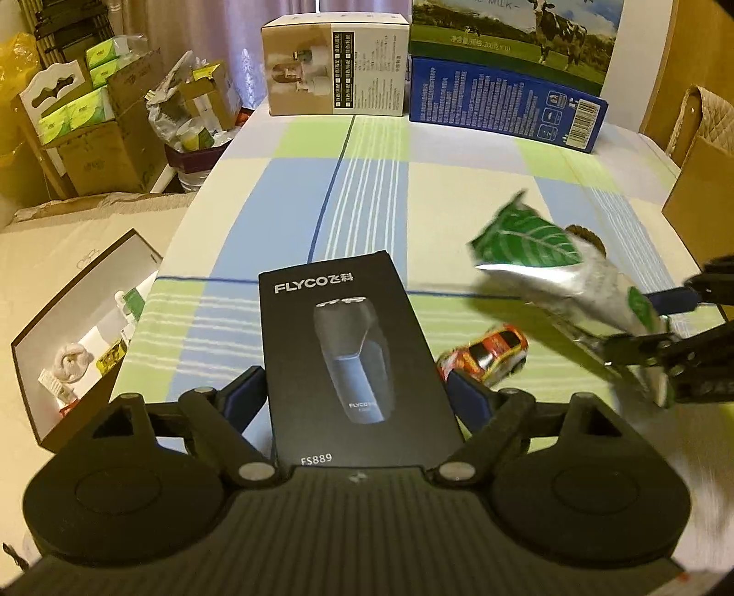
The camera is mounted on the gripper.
Operator: Report the point-to-point distance between the black shaver box at pixel (349, 353) and pixel (108, 285).
[1] 58.4cm [2] 148.0cm [3] 235.5cm [4] 93.0cm
Robot: [1]
Operator: How far into the scene is the bench at pixel (367, 183), counting from the camera?
[1] 56.2cm [2] 31.3cm
Robot: [2]
Operator: Roughly how far is pixel (444, 163) from the bench at pixel (367, 183) in the actual scene?
[1] 20.1cm [2] 9.4cm
Robot: [2]
Operator: Quick check: how far is pixel (115, 125) from pixel (211, 255)?
[1] 135.3cm [2] 76.4cm
Robot: [2]
Operator: In three-dimensional space, how far apart are pixel (298, 65) and pixel (350, 344)?
[1] 144.6cm [2] 37.5cm [3] 19.1cm [4] 73.6cm
Robot: [2]
Operator: For this photo, is pixel (211, 255) or the black shaver box at pixel (349, 353) closer to the camera?
[1] pixel (211, 255) [2] the black shaver box at pixel (349, 353)
Robot: [2]
Operator: How much greater is the camera distance to pixel (234, 32) than to pixel (115, 125)?
[1] 18.2cm [2] 40.0cm [3] 8.3cm
Robot: [2]
